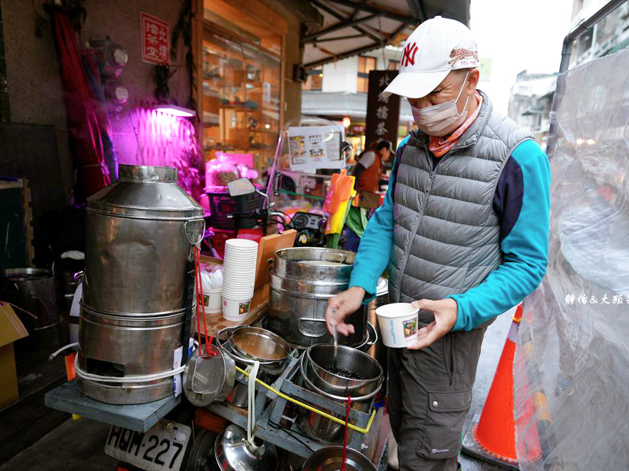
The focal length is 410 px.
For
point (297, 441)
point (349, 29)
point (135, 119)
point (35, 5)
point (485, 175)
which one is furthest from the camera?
point (349, 29)

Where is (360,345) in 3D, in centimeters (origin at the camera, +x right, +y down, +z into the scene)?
(31, 72, 268)

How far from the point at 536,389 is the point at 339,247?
239cm

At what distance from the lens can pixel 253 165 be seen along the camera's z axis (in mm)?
9053

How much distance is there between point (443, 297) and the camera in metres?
1.88

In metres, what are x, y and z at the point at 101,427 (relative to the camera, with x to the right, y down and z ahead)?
(-1.68, 1.52, 3.29)

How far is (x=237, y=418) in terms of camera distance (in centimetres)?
224

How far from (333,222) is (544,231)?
2514mm

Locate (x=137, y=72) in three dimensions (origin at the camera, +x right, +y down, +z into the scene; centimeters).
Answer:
(-250, -231, 586)

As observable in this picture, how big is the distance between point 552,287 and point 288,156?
355 centimetres

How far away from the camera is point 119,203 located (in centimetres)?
183

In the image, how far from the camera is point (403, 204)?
205 centimetres

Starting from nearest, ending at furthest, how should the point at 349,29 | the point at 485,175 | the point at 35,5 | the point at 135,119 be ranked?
the point at 485,175 → the point at 35,5 → the point at 135,119 → the point at 349,29

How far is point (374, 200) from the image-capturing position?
14.3 feet

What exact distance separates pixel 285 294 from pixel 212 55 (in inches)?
255

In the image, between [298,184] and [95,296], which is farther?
[298,184]

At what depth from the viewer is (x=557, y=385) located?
232cm

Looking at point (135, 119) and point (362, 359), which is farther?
point (135, 119)

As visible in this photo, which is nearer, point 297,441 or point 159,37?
point 297,441

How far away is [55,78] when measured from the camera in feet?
15.6

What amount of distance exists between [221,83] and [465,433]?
24.0 ft

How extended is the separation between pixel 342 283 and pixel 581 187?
1695mm

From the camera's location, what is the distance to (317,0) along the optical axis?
9.50 m
